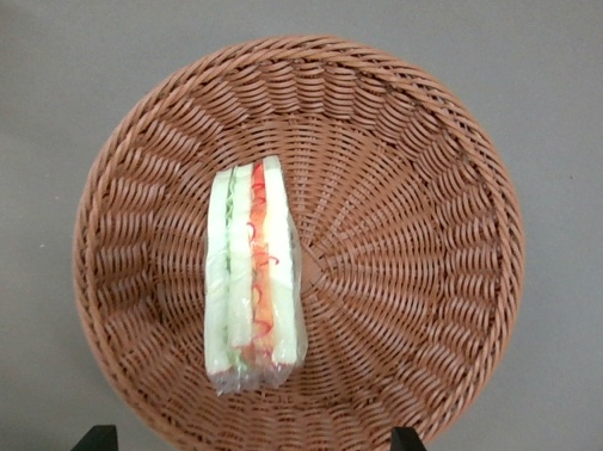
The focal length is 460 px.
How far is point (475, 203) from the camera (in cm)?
30.4
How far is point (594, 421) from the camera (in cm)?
37.7
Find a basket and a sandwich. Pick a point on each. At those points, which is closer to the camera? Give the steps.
Basket: pixel (408, 243), depth ≈ 33.4 cm
Sandwich: pixel (250, 273), depth ≈ 25.5 cm
Compare the depths: 25.5 < 33.4
Answer: sandwich
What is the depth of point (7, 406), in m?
0.371
